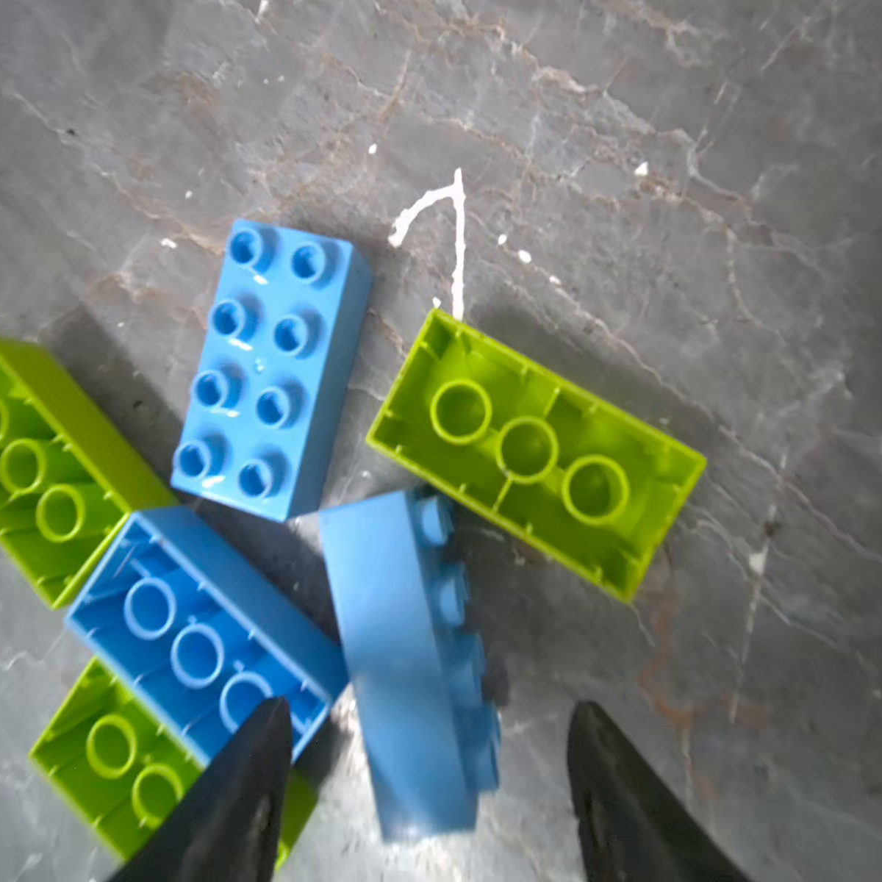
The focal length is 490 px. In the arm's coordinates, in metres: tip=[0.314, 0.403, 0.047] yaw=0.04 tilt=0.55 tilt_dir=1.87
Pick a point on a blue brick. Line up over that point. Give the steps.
Blue brick: pixel (428, 721)
Where the gripper would land: (431, 713)
Gap right in the image ≈ -0.001 m
Gap up in the image ≈ -0.001 m
Image right, in the arm's axes = (cos(yaw), sin(yaw)) = (cos(0.04), sin(0.04)) = (0.999, 0.040)
Image up, in the arm's axes = (-sin(yaw), cos(yaw)) = (-0.040, 0.999)
Move = gap right · image right + gap up · image up = -0.001 · (0.999, 0.040) + (-0.001) · (-0.040, 0.999) = (-0.001, -0.001) m
Goal = tip + move = (0.314, 0.403) + (-0.001, -0.001) = (0.313, 0.402) m
Distance to move = √((-0.001)² + (-0.001)²) = 0.001 m
Lined up before the move (within 0.02 m)? 0.001 < 0.02, so yes
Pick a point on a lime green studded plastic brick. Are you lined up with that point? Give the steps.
Lime green studded plastic brick: pixel (536, 454)
Where the gripper would land: (431, 713)
Gap right in the image ≈ 0.021 m
Gap up in the image ≈ 0.048 m
Image right, in the arm's axes = (cos(yaw), sin(yaw)) = (cos(0.04), sin(0.04)) = (0.999, 0.040)
Image up, in the arm's axes = (-sin(yaw), cos(yaw)) = (-0.040, 0.999)
Move = gap right · image right + gap up · image up = 0.021 · (0.999, 0.040) + 0.048 · (-0.040, 0.999) = (0.019, 0.049) m
Goal = tip + move = (0.314, 0.403) + (0.019, 0.049) = (0.333, 0.452) m
Distance to move = √(0.019² + 0.049²) = 0.053 m
Lined up (within 0.02 m)? 0.053 ≥ 0.02, so no
